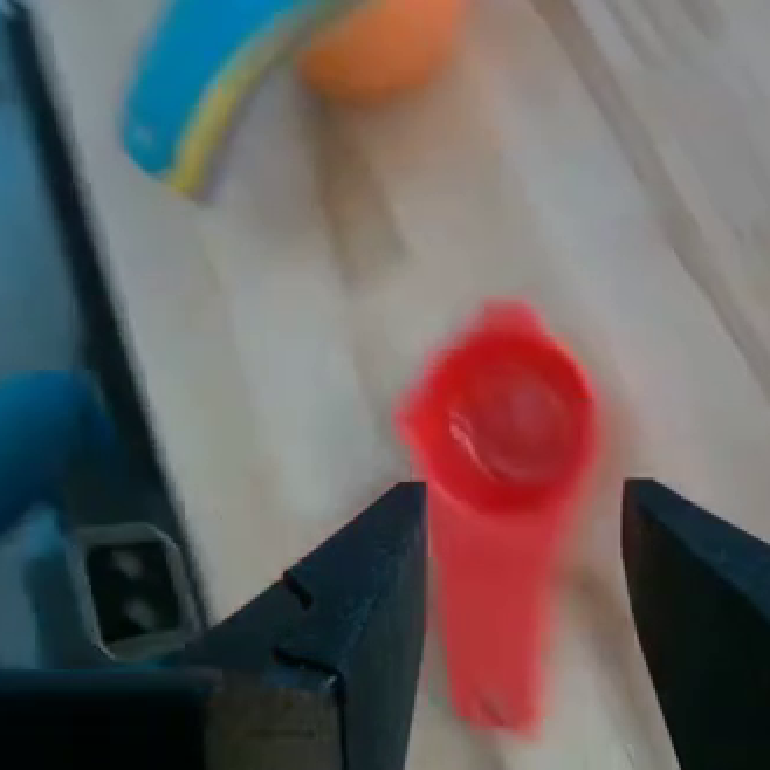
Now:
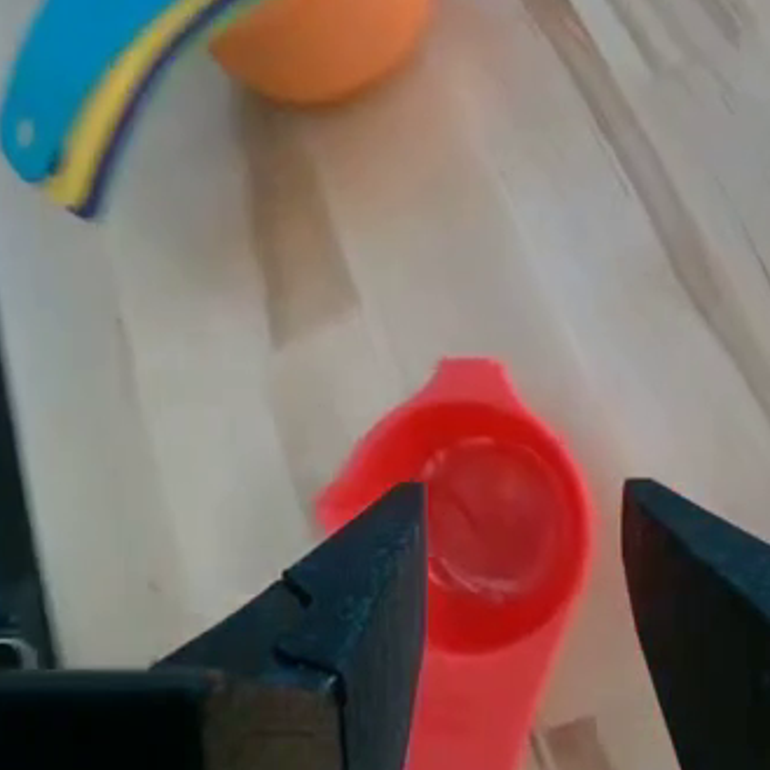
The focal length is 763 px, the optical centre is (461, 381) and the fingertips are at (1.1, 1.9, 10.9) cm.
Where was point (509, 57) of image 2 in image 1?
[527, 59]
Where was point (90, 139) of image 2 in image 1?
[199, 141]
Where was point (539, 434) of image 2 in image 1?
[561, 357]
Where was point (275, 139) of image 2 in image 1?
[335, 132]
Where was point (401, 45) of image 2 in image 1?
[440, 54]
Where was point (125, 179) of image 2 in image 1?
[233, 172]
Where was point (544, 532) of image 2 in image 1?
[564, 429]
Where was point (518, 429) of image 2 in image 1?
[545, 354]
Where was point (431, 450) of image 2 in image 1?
[479, 371]
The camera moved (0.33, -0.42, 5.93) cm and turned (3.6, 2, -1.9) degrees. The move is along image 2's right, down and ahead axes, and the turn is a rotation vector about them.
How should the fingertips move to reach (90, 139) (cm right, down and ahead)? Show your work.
Same point in image 1: (199, 141)
Lens distortion: small
Without the rotation = (199, 141) rotated by (-3.6, -2, 1.9) degrees = (181, 181)
Parallax in x = 181 − 90 = 91 px
Pixels from centre = 181 − 461 = -280 px
Depth = (focal length × move right − pixels from centre × move ahead) / parallax = (763 × 0.33 − (-280) × 5.93) / 91 = (251.79 − (-1660.4)) / 91 = 1912.19 / 91 = 21.0 cm
Right of the camera = (x − centre x) × depth / focal length = (90 − 461) × 21.0 / 763 = -10.2 cm
Down from the camera = (y − centre y) × depth / focal length = (139 − 381) × 21.0 / 763 = -6.7 cm
Offset = (right, down, depth) − fingertips = (-10.2, -6.7, 21.0) − (1.1, 1.9, 10.9) = (-11.3, -8.6, 10.1) cm
Between the fingers? no
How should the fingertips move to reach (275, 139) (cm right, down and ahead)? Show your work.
Same point in image 1: (335, 132)
Lens distortion: small
Without the rotation = (335, 132) rotated by (-3.6, -2, 1.9) degrees = (318, 178)
Parallax in x = 318 − 275 = 43 px
Pixels from centre = 318 − 461 = -143 px
Depth = (focal length × move right − pixels from centre × move ahead) / parallax = (763 × 0.33 − (-143) × 5.93) / 43 = (251.79 − (-847.99)) / 43 = 1099.78 / 43 = 25.6 cm
Right of the camera = (x − centre x) × depth / focal length = (275 − 461) × 25.6 / 763 = -6.2 cm
Down from the camera = (y − centre y) × depth / focal length = (139 − 381) × 25.6 / 763 = -8.1 cm
Offset = (right, down, depth) − fingertips = (-6.2, -8.1, 25.6) − (1.1, 1.9, 10.9) = (-7.3, -10.0, 14.7) cm
Between the fingers? no
